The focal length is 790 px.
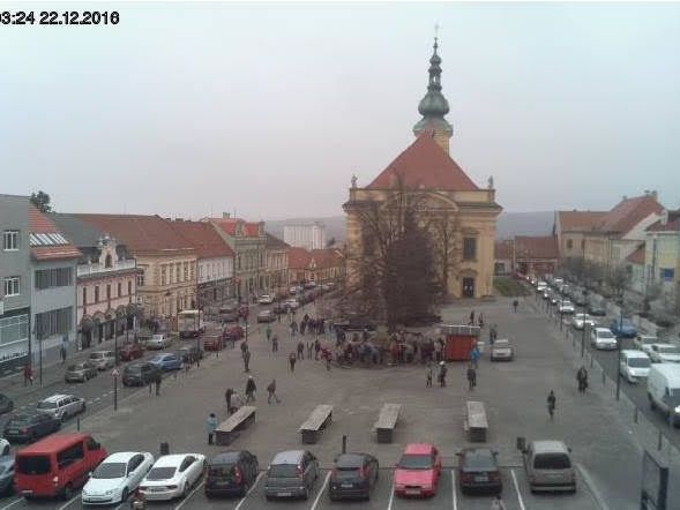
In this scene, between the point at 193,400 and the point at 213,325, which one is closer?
the point at 193,400

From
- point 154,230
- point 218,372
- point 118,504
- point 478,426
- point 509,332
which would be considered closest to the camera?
point 118,504

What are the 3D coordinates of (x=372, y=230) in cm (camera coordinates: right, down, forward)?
(181, -139, 4430)

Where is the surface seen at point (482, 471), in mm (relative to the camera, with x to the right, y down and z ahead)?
(3359, 5122, 18772)

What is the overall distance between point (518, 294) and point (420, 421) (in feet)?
178

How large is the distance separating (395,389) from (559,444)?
13.2 m

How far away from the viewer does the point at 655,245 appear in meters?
64.4

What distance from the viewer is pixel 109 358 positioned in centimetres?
3938

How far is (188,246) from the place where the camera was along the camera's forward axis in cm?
6705

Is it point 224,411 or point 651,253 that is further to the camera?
point 651,253

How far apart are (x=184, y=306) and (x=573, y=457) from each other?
1832 inches

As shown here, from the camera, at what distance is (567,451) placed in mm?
19390

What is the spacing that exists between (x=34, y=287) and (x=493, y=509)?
30960mm

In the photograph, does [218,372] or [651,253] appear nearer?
[218,372]

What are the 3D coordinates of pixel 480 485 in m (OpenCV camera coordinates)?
(3.32, 5.43, 18.69)

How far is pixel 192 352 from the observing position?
40.7 m

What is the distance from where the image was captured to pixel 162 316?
58765 mm

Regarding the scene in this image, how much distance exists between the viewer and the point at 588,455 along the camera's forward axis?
72.9ft

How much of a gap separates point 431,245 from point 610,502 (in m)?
34.9

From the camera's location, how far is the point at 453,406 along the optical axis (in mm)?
28875

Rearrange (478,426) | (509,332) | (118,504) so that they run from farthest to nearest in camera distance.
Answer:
(509,332) → (478,426) → (118,504)

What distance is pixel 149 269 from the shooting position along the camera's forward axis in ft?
191

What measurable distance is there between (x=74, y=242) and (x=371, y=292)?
1881 centimetres
